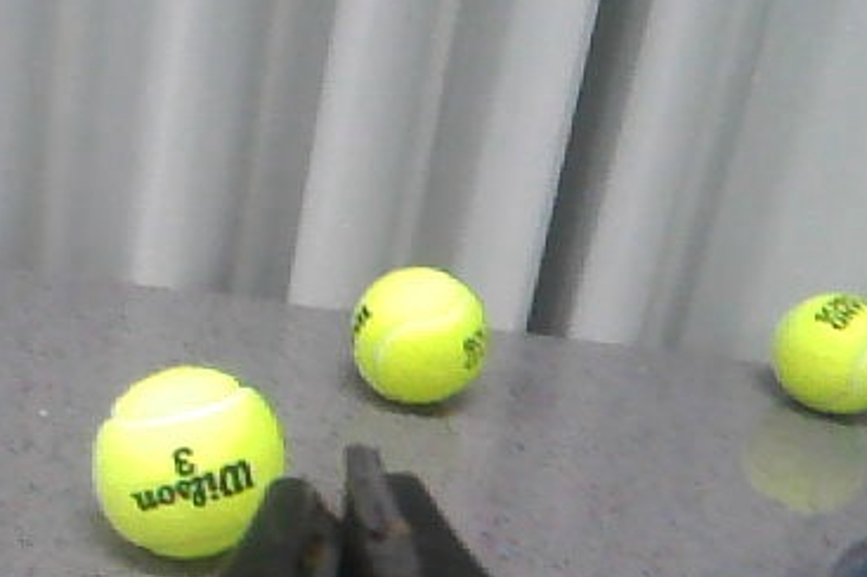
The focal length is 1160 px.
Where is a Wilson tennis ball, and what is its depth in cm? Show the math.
Pixel: (837, 346)
Opposite edges: (838, 294), (838, 412)
Apparent span = 412 - 294 = 118 px
True span: about 6.4 cm
Depth = focal length * true span / apparent span = 1160 * 6.4 / 118 = 62.9 cm
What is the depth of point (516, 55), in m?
0.656
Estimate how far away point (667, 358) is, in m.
0.690
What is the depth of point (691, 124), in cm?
67.6
